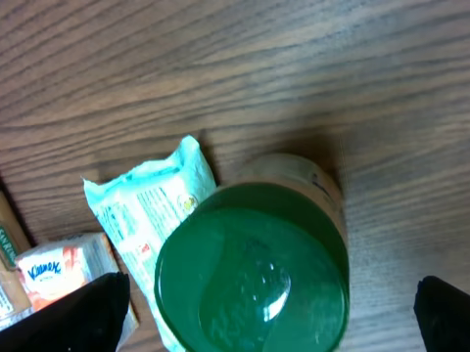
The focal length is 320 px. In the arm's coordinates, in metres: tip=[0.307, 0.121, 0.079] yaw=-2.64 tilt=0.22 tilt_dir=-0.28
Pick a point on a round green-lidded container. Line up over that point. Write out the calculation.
Round green-lidded container: pixel (253, 292)
Going straight down, the gripper lands at: (275, 281)
Error right in the image: about -0.007 m
Error up in the image: about -0.005 m
Image right, in the arm's axes = (cos(yaw), sin(yaw)) = (cos(-2.64), sin(-2.64)) = (-0.877, -0.481)
Image up, in the arm's axes = (-sin(yaw), cos(yaw)) = (0.481, -0.877)
Move = error right * image right + error up * image up = -0.007 * (-0.877, -0.481) + (-0.005) * (0.481, -0.877) = (0.004, 0.008) m
Goal = tip + move = (0.307, 0.121) + (0.004, 0.008) = (0.311, 0.129) m
Distance to move = sqrt(0.004^2 + 0.008^2) = 0.009 m
Lined up already (within 0.02 m)? 0.009 < 0.02, so yes
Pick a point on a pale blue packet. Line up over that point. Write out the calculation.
Pale blue packet: pixel (142, 203)
Going straight down, the gripper lands at: (275, 281)
Error right in the image: about -0.082 m
Error up in the image: about -0.002 m
Image right, in the arm's axes = (cos(yaw), sin(yaw)) = (cos(-2.64), sin(-2.64)) = (-0.877, -0.481)
Image up, in the arm's axes = (-sin(yaw), cos(yaw)) = (0.481, -0.877)
Move = error right * image right + error up * image up = -0.082 * (-0.877, -0.481) + (-0.002) * (0.481, -0.877) = (0.071, 0.041) m
Goal = tip + move = (0.307, 0.121) + (0.071, 0.041) = (0.378, 0.162) m
Distance to move = sqrt(0.071^2 + 0.041^2) = 0.082 m
Lined up already (within 0.02 m)? 0.082 >= 0.02, so no
